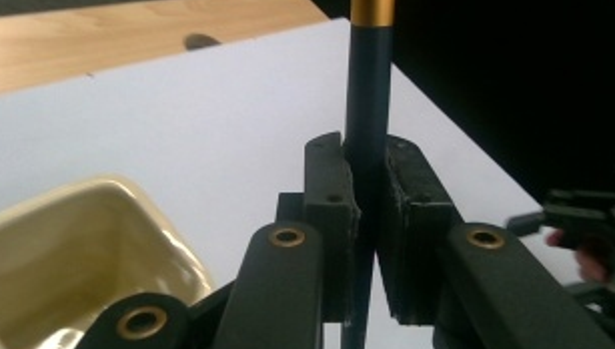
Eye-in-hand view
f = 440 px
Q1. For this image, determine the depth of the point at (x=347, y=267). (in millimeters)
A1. Approximately 77 mm

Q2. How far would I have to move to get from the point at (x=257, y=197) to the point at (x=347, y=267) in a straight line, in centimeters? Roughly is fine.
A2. Approximately 30 cm

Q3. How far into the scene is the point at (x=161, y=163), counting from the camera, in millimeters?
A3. Approximately 351 mm

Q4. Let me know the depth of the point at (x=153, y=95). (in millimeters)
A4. Approximately 389 mm

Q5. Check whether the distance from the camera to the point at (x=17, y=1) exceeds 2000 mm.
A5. No

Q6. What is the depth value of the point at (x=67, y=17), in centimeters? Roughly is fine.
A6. Approximately 43 cm

